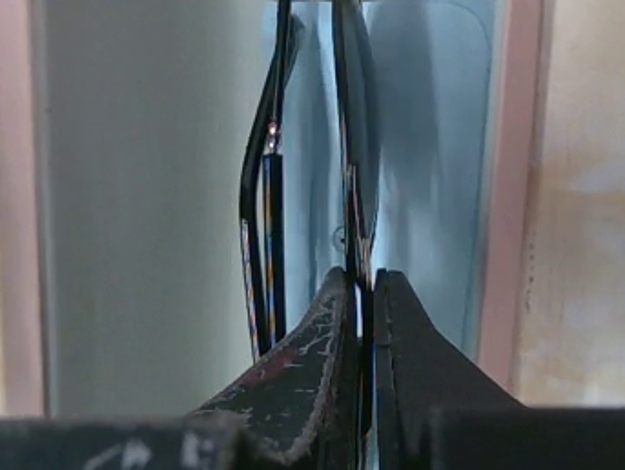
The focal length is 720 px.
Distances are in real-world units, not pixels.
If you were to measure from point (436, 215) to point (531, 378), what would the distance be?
0.140 feet

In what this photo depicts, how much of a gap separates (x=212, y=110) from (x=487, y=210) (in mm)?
70

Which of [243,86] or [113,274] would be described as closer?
[113,274]

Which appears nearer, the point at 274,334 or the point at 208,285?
the point at 274,334

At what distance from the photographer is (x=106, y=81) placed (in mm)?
148

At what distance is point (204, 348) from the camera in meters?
0.18

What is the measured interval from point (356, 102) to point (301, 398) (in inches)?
3.12

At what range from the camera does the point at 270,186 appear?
0.15 meters

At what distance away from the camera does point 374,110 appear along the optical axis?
166 mm

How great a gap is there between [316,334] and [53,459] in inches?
2.90

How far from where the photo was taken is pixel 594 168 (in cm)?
13.9

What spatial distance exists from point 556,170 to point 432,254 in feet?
0.12

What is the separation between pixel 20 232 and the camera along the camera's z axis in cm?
14.4

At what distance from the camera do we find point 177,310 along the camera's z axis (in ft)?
0.58

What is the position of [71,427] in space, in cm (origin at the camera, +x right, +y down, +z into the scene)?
(-1.1, 0.9, 3.6)

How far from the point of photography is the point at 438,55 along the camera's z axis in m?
0.16

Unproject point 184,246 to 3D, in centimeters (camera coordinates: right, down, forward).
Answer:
(-3.0, 0.3, 17.4)

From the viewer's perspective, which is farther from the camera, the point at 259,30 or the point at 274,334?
the point at 259,30

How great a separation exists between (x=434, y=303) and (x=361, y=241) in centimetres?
4.0

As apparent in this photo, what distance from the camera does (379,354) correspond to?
100 millimetres

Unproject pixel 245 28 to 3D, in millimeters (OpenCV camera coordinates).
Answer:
(-16, -51, 176)
